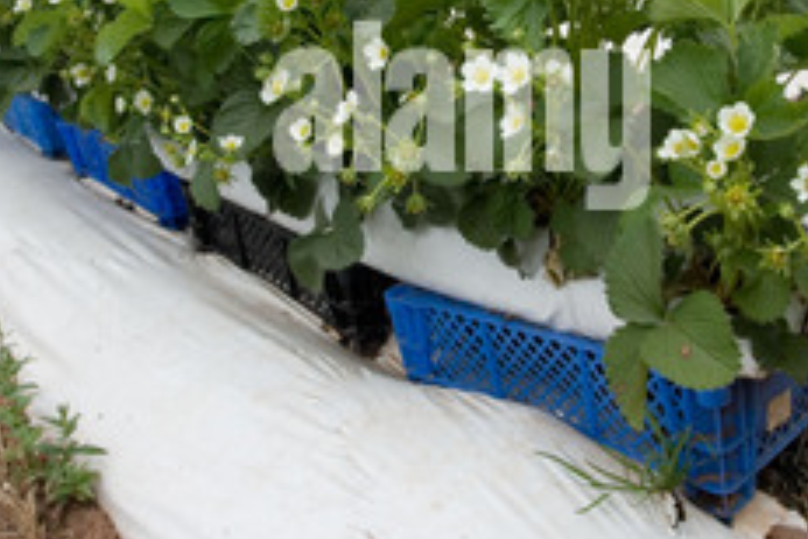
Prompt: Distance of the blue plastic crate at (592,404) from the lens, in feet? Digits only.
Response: 4.6

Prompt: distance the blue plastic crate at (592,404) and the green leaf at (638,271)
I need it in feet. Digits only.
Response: 1.0

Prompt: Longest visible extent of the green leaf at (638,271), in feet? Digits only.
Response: 0.4

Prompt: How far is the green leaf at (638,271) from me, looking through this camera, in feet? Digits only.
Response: 3.8

